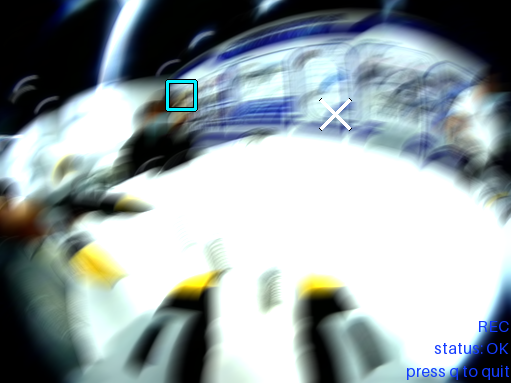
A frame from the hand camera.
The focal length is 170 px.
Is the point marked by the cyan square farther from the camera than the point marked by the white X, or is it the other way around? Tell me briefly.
I think the point marked by the cyan square.
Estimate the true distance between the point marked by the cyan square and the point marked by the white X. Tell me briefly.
Around 373.4 cm, point to point.
